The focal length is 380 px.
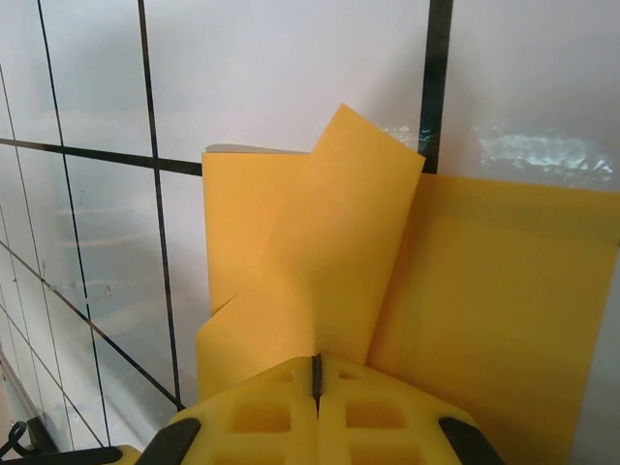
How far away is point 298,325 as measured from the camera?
9.6 centimetres

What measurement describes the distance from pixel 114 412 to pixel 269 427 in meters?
0.20

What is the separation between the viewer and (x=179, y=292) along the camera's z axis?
140mm

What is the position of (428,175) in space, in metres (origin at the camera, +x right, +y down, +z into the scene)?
(0.021, -0.011, 0.068)

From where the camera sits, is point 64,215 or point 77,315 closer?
point 64,215

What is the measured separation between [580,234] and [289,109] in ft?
0.20

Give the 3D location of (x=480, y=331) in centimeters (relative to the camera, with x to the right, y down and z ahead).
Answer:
(3.0, 1.7, 6.7)

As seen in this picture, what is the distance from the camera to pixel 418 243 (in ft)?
0.23

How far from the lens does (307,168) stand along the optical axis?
8.4 cm

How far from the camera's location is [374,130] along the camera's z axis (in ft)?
0.23

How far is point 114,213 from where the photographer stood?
0.17 meters

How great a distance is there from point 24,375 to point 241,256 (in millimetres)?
489

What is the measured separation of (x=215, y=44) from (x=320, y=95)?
3.9cm

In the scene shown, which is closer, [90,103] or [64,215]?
[90,103]

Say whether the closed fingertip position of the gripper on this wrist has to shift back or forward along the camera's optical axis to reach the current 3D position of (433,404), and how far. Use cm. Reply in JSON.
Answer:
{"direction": "back", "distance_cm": 2.7}

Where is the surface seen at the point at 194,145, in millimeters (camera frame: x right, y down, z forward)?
(-35, -27, 115)

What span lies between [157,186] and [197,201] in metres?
0.03

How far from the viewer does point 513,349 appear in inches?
2.50

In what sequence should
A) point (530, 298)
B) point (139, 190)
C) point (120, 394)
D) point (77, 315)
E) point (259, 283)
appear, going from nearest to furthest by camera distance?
1. point (530, 298)
2. point (259, 283)
3. point (139, 190)
4. point (120, 394)
5. point (77, 315)

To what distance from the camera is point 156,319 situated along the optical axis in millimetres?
159

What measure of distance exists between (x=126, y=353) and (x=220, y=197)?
0.13m

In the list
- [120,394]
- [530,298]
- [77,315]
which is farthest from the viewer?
[77,315]

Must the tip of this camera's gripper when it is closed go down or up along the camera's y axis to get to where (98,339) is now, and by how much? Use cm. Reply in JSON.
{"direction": "down", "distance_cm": 2.5}

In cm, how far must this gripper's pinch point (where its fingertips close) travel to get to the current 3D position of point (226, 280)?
4.1

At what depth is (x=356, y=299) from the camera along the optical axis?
3.25 inches

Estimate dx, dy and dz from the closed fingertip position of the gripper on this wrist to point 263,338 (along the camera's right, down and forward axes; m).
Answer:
(-0.015, -0.006, 0.014)
